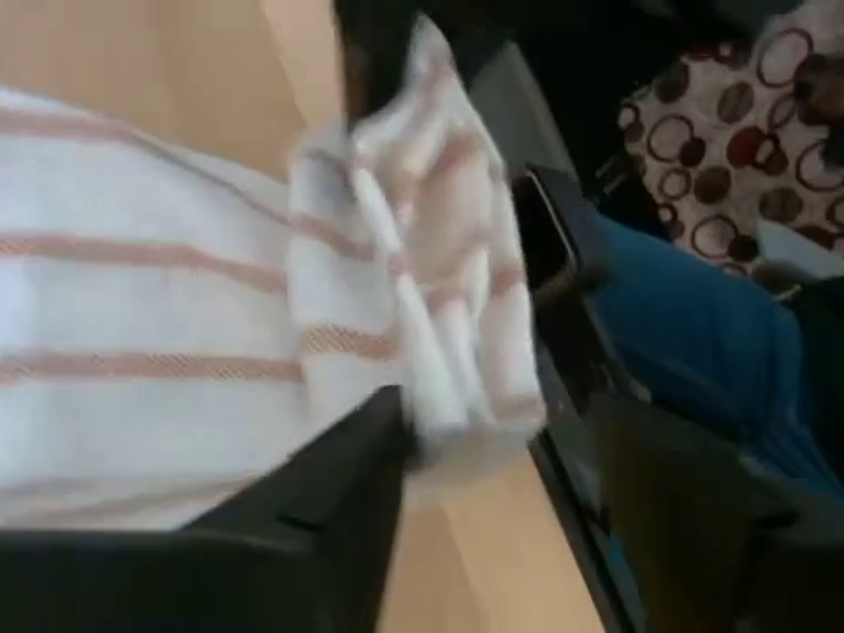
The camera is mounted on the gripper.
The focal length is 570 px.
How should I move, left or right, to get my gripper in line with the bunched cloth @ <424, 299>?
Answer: Left, no doubt.
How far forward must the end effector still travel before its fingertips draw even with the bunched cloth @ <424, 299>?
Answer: Roughly 0.020 meters ahead of the tips.
